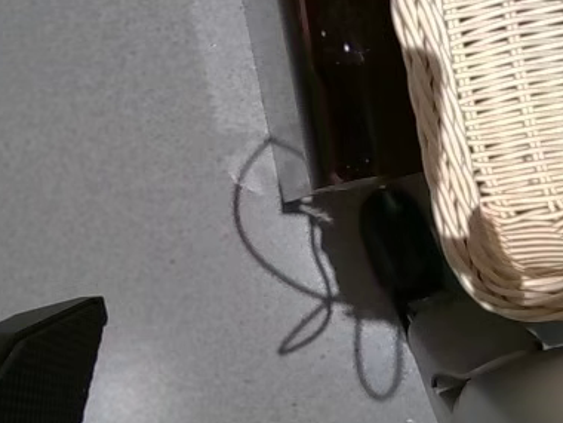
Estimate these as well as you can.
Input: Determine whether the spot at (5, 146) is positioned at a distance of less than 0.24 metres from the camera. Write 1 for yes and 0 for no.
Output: 0
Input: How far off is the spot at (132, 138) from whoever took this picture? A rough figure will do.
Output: 0.51 metres
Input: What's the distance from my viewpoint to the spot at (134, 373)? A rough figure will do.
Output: 0.51 metres
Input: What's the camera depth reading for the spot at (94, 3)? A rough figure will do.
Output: 0.51 metres
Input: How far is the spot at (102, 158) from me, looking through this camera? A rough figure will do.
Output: 0.51 metres
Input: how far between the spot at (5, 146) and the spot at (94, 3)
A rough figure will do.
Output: 0.15 metres
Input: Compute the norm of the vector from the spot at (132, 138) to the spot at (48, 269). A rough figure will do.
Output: 0.14 metres
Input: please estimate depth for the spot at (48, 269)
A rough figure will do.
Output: 0.52 metres
